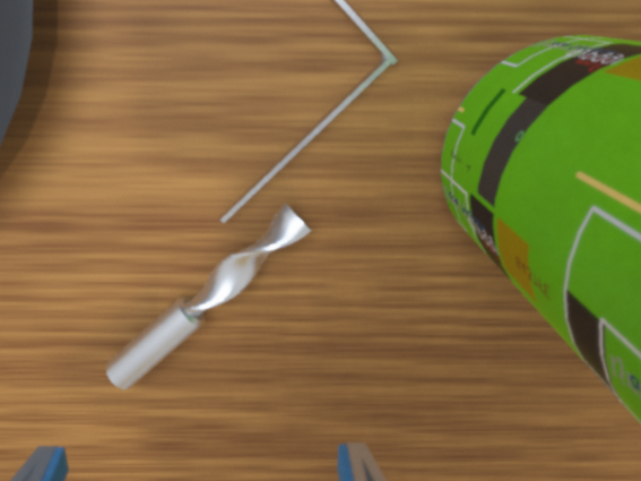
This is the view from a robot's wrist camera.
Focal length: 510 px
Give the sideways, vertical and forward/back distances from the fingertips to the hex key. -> Approximately 3.3 cm right, 4.0 cm up and 9.1 cm forward.
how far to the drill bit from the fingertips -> About 8.6 cm from the drill bit.
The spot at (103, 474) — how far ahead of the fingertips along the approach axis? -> Estimated 9.2 cm.
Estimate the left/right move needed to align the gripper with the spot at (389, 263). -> 5.7 cm right, approximately.
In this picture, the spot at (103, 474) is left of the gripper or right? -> I'd say left.
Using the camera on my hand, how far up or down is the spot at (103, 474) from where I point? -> 11.5 cm down in the wrist view.
